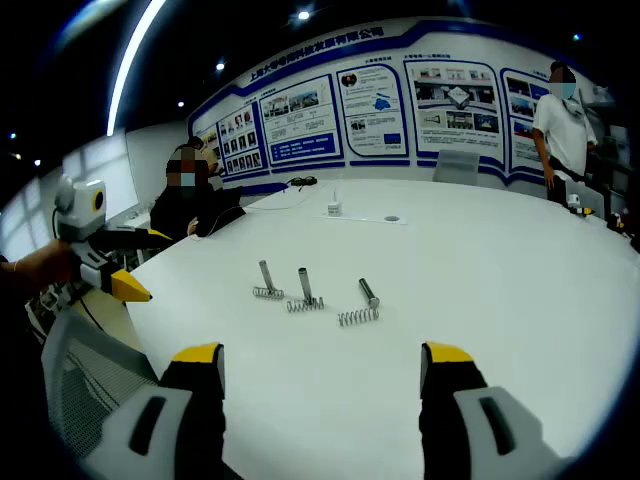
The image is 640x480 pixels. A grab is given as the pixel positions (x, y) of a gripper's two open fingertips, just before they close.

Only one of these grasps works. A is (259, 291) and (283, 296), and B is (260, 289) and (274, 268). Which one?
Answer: B

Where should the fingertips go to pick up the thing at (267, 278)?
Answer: [[255, 280], [279, 274]]

